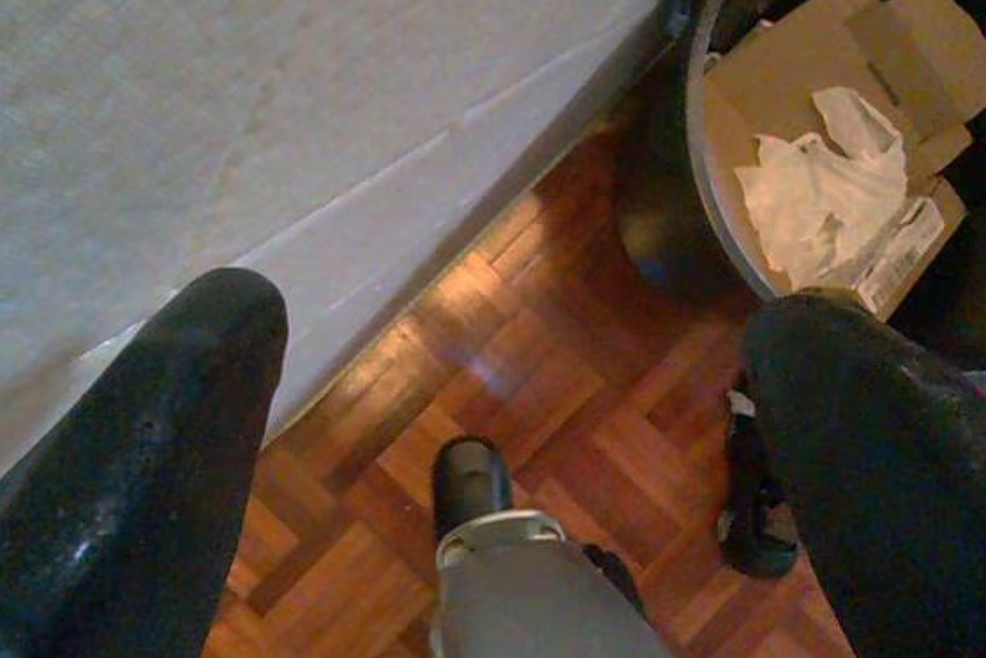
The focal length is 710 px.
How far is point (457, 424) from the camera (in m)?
0.64
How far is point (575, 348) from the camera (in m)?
0.65
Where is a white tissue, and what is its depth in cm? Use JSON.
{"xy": [819, 201], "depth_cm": 49.2}
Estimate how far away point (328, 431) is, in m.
0.63
